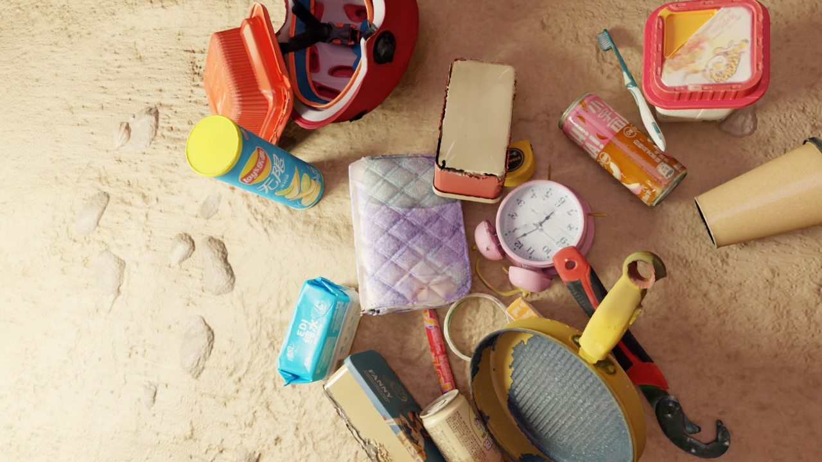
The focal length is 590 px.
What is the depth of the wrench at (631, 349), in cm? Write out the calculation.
Edge pixels: (552, 256), (719, 456)
Actual size across the view ≈ 28.3 cm
Apparent size = √((719 - 552)² + (456 - 256)²) = 261 px
Distance = focal length · actual size / apparent size = 590 · 28.3 / 261 = 64.0 cm
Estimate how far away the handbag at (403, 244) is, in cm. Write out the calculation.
Edge pixels: (410, 155), (410, 311)
Actual size across the view ≈ 19.2 cm
Apparent size = 311 - 155 = 156 px
Distance = focal length · actual size / apparent size = 590 · 19.2 / 156 = 72.6 cm
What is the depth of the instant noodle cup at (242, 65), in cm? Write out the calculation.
Edge pixels: (242, 19), (277, 143)
Actual size across the view ≈ 17.4 cm
Apparent size = √((277 - 242)² + (143 - 19)²) = 129 px
Distance = focal length · actual size / apparent size = 590 · 17.4 / 129 = 79.6 cm
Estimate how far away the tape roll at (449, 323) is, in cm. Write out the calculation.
Edge pixels: (450, 348), (500, 300)
Actual size across the view ≈ 8.6 cm
Apparent size = √((500 - 450)² + (348 - 300)²) = 69 px
Distance = focal length · actual size / apparent size = 590 · 8.6 / 69 = 73.5 cm
